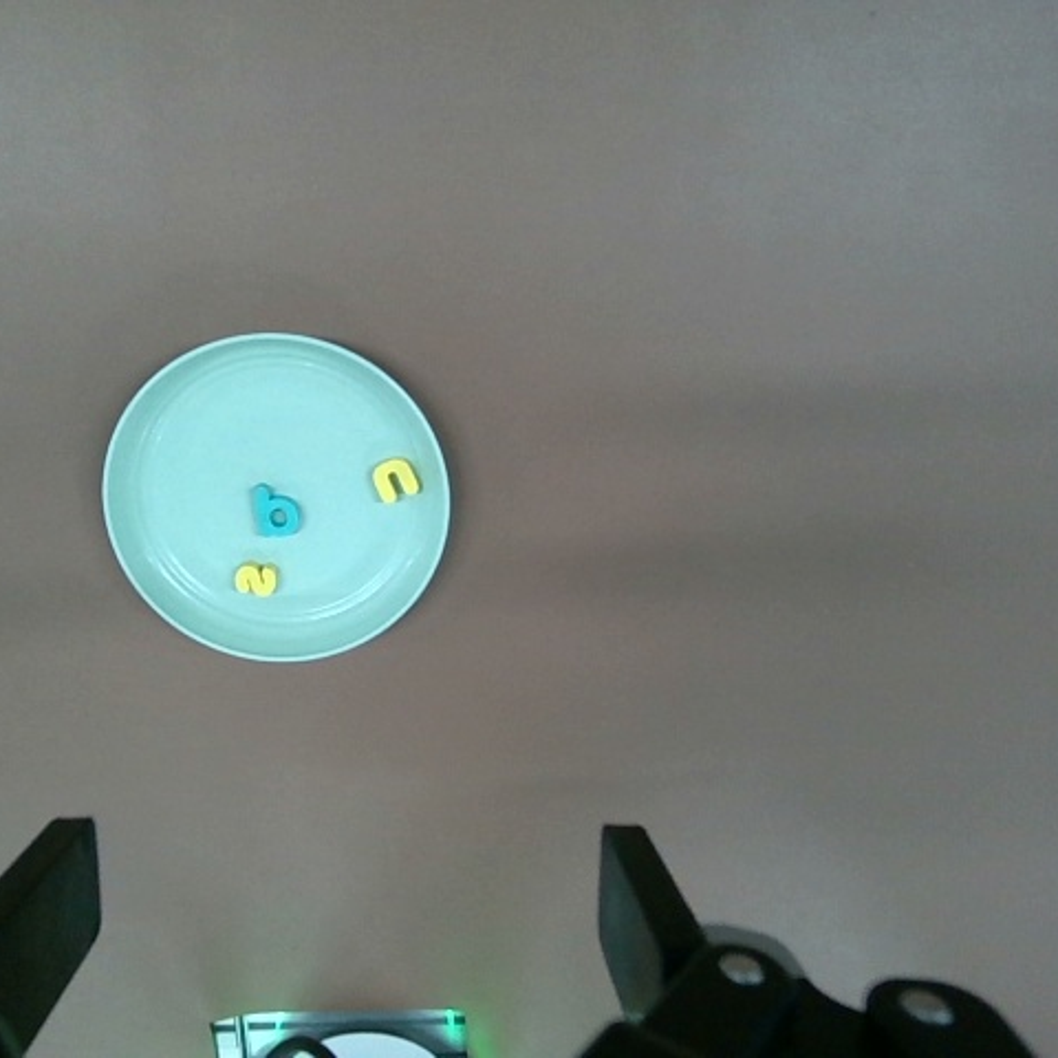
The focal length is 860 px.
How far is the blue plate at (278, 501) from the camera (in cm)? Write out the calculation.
Physical span ~ 19.8 cm
Edges: (104, 497), (448, 497)
Span in pixels = 448 - 104 = 344 px
Distance from the camera = focal length * physical span / span in pixels = 860 * 19.8 / 344 = 49.5 cm
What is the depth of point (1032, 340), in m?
0.492
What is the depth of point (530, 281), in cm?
47.6
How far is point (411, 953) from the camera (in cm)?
63.9
